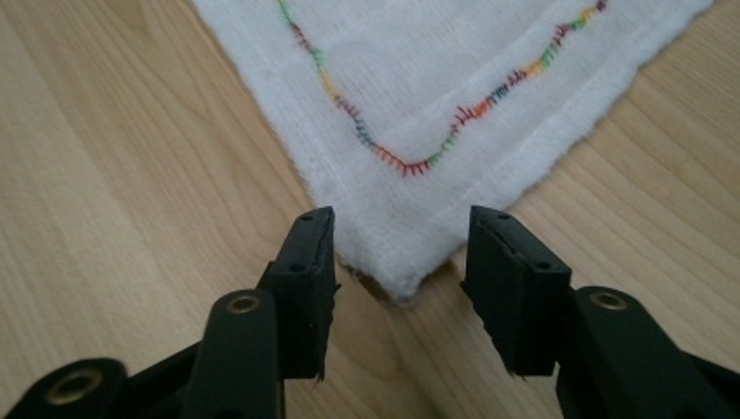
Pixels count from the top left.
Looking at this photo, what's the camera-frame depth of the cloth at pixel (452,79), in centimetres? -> 14.2 cm
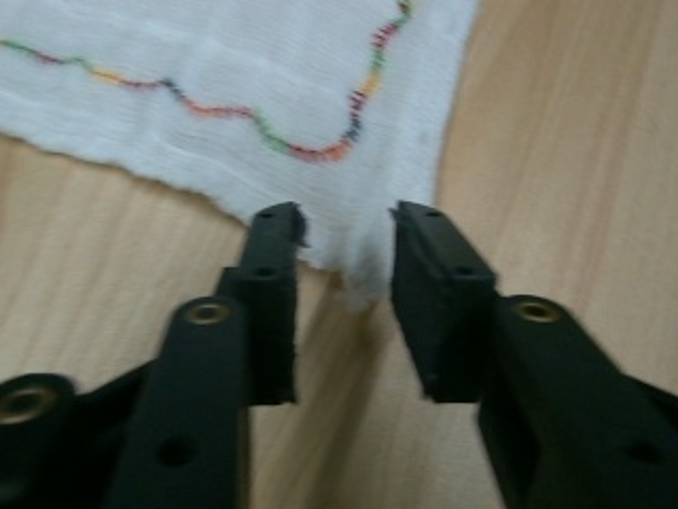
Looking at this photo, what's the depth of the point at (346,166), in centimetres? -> 14.0 cm
